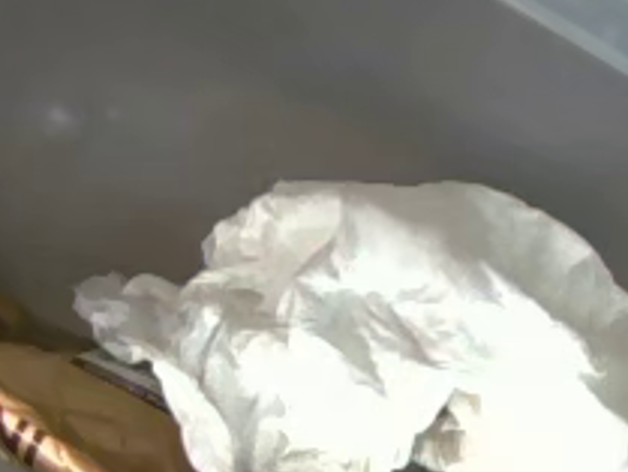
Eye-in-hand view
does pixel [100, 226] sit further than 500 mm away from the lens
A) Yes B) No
B) No
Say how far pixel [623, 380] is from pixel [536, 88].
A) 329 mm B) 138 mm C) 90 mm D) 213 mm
C) 90 mm
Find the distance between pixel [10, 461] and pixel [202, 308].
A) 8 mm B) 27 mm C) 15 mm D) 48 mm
D) 48 mm
